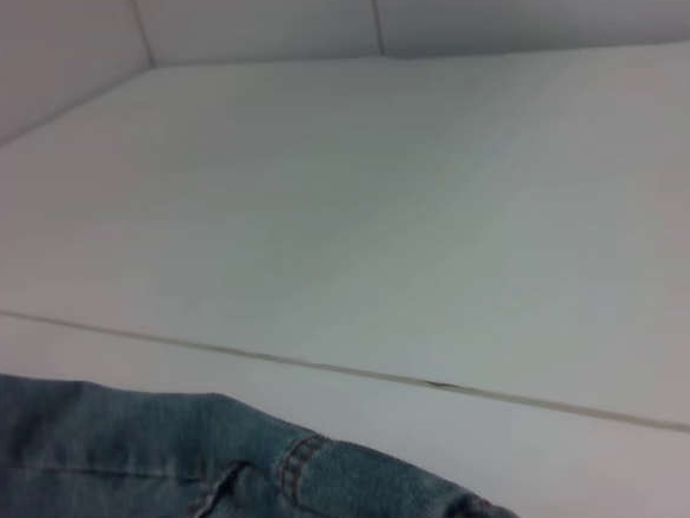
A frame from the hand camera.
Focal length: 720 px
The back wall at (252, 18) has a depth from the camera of 94.5 centimetres.
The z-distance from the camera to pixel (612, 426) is 32.0 centimetres.
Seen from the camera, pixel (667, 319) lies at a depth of 37.4 centimetres.
